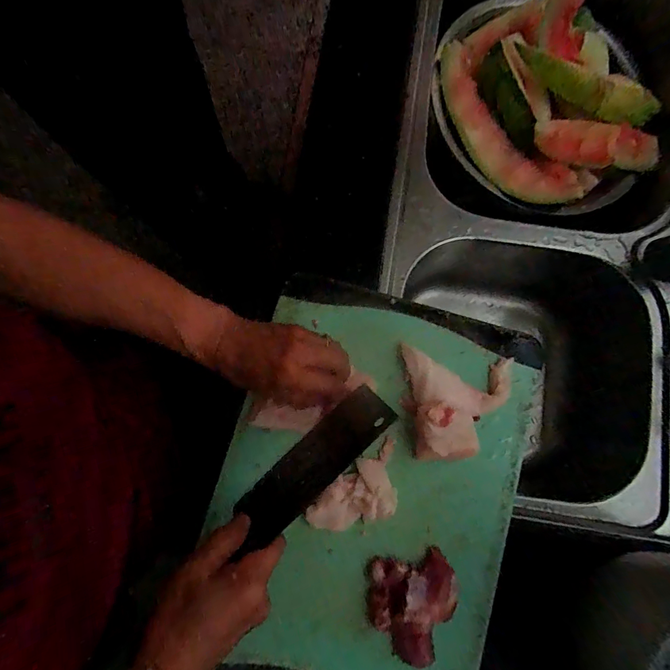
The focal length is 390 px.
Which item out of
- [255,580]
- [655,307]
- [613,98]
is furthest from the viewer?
[613,98]

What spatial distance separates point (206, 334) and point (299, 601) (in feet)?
0.92

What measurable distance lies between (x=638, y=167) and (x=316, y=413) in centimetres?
61.5

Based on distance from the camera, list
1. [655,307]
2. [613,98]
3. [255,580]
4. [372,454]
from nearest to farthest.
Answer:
[255,580] → [372,454] → [655,307] → [613,98]

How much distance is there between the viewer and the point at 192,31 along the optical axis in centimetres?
60.3

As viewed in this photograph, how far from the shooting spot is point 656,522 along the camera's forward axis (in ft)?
1.39

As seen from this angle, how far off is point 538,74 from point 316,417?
0.56 metres

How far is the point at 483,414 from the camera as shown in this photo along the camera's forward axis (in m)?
0.41

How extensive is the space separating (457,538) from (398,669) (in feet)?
0.44

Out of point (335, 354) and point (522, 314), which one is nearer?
point (335, 354)

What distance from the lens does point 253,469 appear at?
16.06 inches

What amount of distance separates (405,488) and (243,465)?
0.17 metres

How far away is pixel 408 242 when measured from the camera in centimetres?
50.2

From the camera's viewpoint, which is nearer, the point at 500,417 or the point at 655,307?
the point at 500,417

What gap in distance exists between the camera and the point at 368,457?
1.322 feet

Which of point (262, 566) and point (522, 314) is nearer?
point (262, 566)

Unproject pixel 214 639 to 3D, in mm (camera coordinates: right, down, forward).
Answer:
(-87, 218, 276)

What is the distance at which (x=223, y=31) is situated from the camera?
24.43 inches

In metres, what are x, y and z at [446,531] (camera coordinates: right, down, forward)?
(0.115, 0.203, 0.398)

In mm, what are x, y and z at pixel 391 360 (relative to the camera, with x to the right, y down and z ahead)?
(62, 28, 427)

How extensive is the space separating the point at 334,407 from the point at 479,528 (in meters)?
0.19

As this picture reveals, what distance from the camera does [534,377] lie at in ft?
1.36

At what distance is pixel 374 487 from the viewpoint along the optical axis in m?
0.40
